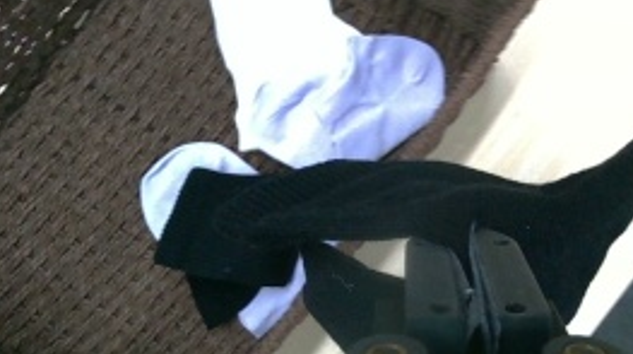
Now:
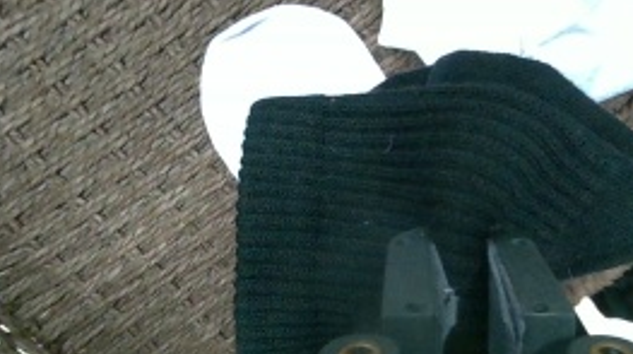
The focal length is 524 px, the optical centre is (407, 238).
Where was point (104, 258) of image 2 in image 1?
[108, 335]
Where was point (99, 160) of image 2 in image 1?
[93, 271]
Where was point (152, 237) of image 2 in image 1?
[136, 312]
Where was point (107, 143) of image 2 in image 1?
[95, 259]
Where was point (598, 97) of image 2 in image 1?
[394, 141]
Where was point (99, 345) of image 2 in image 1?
out of view
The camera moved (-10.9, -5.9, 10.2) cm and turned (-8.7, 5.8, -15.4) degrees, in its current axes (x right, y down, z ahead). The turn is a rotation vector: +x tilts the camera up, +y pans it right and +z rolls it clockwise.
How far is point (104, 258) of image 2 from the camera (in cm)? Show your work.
In image 1: (108, 335)
Lens distortion: small
Corrected for the turn = (108, 335) rotated by (8.7, -5.8, 15.4) degrees = (30, 164)
Disparity in y = 164 - 258 = -94 px
Pixels from centre = 164 - 238 = -74 px
Depth = (focal length * move down - pixels from centre * move ahead) / disparity = (524 * (-5.9) - (-74) * 10.2) / (-94) = (-3091.6 - (-754.8)) / (-94) = -2336.8 / (-94) = 24.9 cm
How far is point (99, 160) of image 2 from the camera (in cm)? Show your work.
In image 1: (93, 271)
Lens distortion: small
Corrected for the turn = (93, 271) rotated by (8.7, -5.8, 15.4) degrees = (25, 92)
Disparity in x = 25 - 99 = -74 px
Pixels from centre = 25 - 407 = -382 px
Depth = (focal length * move right - pixels from centre * move ahead) / disparity = (524 * (-10.9) - (-382) * 10.2) / (-74) = (-5711.6 - (-3896.4)) / (-74) = -1815.2 / (-74) = 24.5 cm
